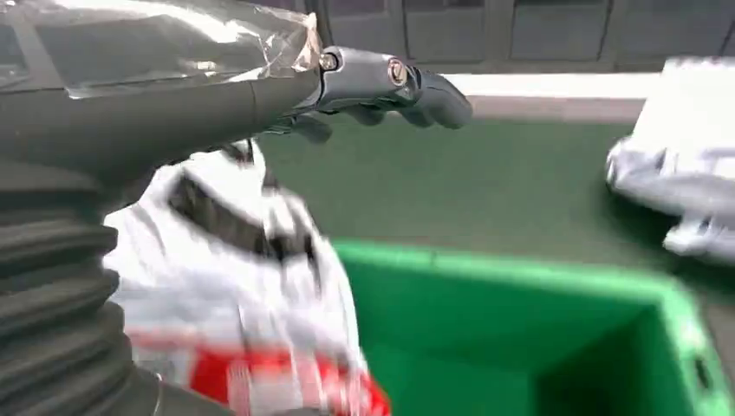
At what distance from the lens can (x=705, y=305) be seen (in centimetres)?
32.9

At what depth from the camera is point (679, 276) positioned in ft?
1.174

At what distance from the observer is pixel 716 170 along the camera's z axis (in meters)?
0.374

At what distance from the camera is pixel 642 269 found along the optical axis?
1.218ft
